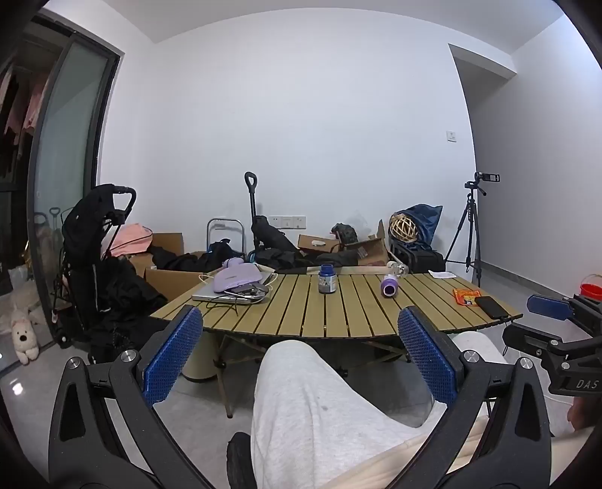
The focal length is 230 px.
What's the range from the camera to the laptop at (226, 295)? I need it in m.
about 0.718m
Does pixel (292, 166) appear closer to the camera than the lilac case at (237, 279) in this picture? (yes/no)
no
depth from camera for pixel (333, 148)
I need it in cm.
about 149.7cm
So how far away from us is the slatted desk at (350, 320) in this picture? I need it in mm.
about 600mm
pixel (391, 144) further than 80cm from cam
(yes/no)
yes
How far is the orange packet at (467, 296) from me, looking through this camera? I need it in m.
about 0.650m
